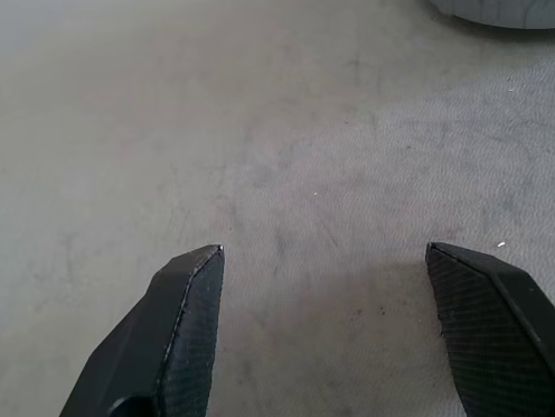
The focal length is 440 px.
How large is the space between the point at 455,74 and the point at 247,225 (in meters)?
0.078

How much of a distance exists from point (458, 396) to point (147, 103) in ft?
0.466

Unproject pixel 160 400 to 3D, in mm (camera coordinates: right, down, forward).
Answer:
(-16, 26, 59)

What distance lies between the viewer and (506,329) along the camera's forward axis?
6.9 cm

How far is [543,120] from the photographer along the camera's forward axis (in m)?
0.117

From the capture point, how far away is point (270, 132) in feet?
0.467

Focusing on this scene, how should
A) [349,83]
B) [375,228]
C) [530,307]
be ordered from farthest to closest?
1. [349,83]
2. [375,228]
3. [530,307]

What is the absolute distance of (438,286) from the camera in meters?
0.098

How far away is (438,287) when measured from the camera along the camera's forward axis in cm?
9.8

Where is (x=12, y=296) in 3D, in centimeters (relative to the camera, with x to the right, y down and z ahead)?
(-8.2, 2.7, 13.4)

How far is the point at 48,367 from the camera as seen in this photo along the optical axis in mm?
115

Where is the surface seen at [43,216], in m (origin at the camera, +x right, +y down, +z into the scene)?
(-0.081, 0.003, 0.150)

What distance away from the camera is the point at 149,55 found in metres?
0.186

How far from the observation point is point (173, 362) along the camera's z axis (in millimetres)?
64

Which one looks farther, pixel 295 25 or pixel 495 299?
pixel 295 25

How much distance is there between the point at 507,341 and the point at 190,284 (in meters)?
0.054

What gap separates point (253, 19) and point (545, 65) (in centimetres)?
10.8

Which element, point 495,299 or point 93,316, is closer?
point 495,299

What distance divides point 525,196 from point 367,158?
4.1cm

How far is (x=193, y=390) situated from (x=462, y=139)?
0.095 metres

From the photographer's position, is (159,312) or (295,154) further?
(295,154)

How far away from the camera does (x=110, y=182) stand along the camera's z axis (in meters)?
0.149

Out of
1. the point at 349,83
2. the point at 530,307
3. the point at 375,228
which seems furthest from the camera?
the point at 349,83
